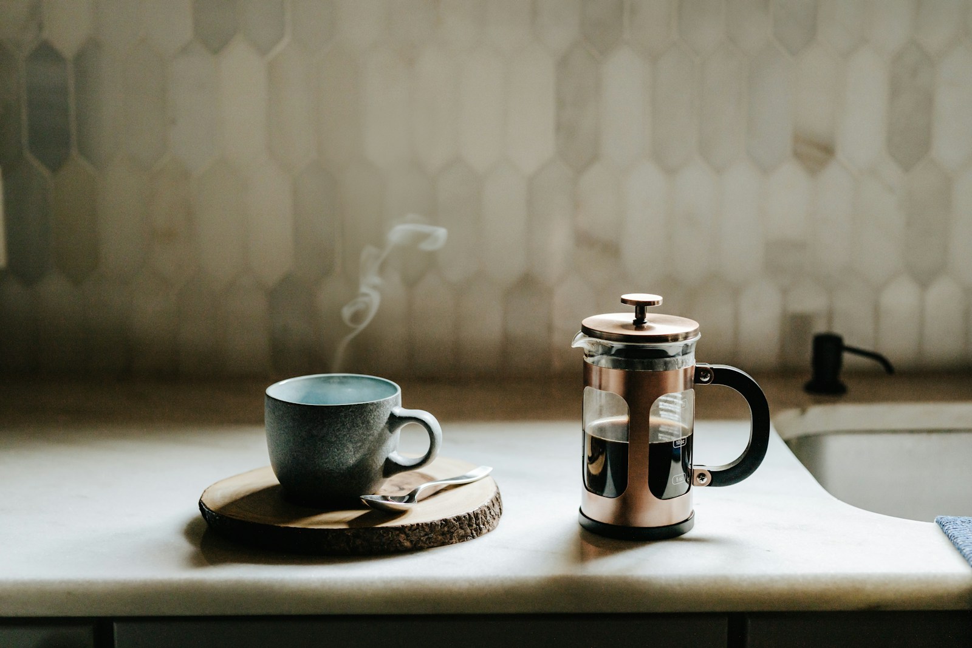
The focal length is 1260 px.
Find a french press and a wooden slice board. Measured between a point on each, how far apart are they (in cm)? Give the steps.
French press: pixel (651, 422), depth ≈ 96.2 cm
Wooden slice board: pixel (351, 526), depth ≈ 92.4 cm
Offset in the image plane ≈ 23.7 cm
Depth offset = 96.2 - 92.4 = 3.8 cm
Distance = √(offset in the image plane² + depth offset²) = √(23.7² + 3.8²) = 24.0 cm
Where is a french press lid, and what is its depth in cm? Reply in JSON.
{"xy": [641, 324], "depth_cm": 95.2}
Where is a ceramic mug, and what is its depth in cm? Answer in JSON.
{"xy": [339, 435], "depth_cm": 93.8}
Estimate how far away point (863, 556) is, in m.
0.92
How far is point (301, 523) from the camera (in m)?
0.93
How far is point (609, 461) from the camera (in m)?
0.95
